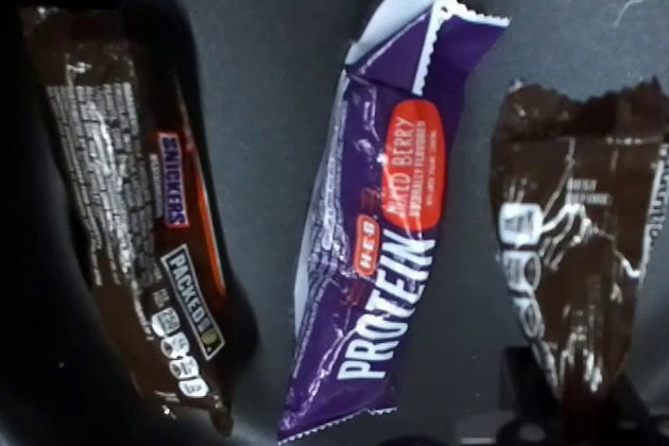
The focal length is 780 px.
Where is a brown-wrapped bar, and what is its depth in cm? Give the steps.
Position in the image: (582, 207)
Edges: (498, 236), (645, 271)
Size in pixels = sqrt((645 - 498)^2 + (271 - 236)^2) = 151 px
True size ≈ 2.6 cm
Depth = focal length * true size / size in pixels = 780 * 2.6 / 151 = 13.4 cm
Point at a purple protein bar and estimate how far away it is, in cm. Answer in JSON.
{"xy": [386, 227], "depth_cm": 21.6}
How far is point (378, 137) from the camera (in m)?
0.205
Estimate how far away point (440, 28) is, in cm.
19.1
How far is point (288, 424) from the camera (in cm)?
25.5
